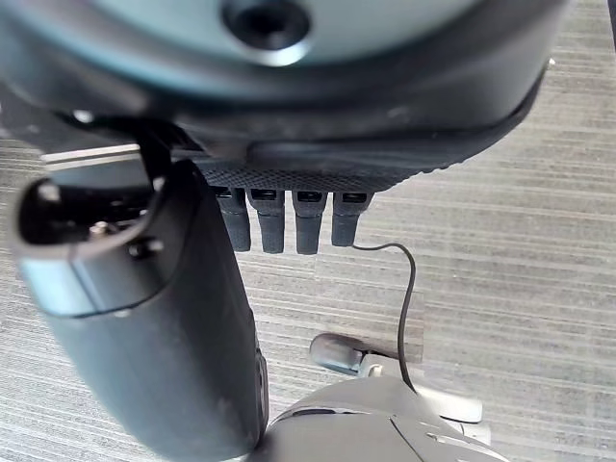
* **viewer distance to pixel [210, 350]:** 6.1 centimetres
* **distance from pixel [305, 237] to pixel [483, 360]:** 56.1 centimetres
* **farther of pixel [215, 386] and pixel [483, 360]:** pixel [483, 360]
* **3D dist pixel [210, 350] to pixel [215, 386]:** 1.0 centimetres
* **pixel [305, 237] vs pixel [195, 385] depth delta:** 11.5 centimetres
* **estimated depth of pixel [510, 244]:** 57.5 centimetres
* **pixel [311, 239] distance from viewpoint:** 17.8 centimetres
